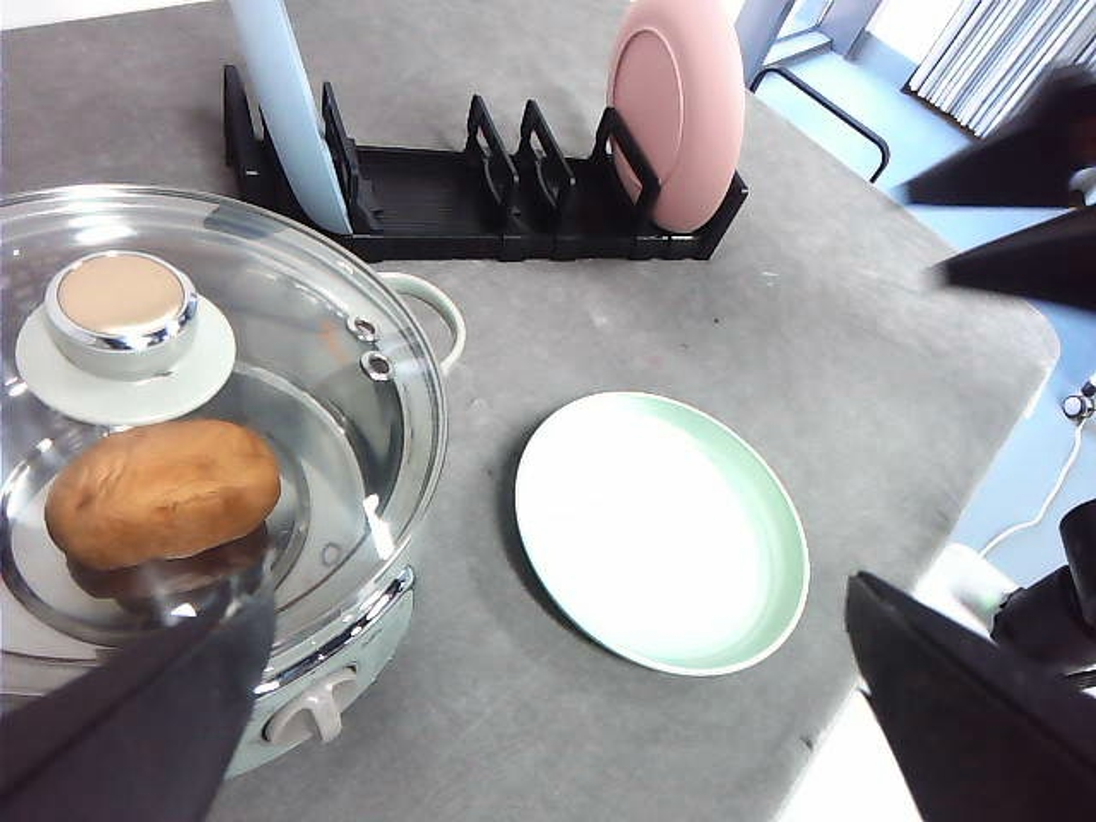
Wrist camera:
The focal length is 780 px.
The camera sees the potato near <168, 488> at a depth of 0.34 metres.
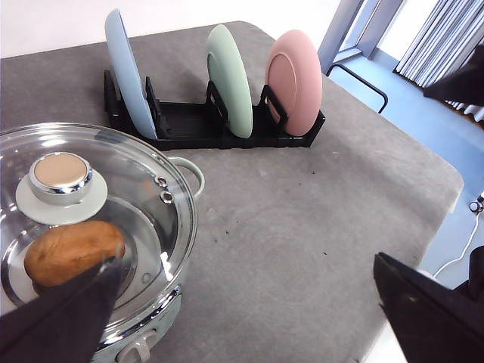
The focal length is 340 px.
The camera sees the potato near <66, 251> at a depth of 0.34 metres.
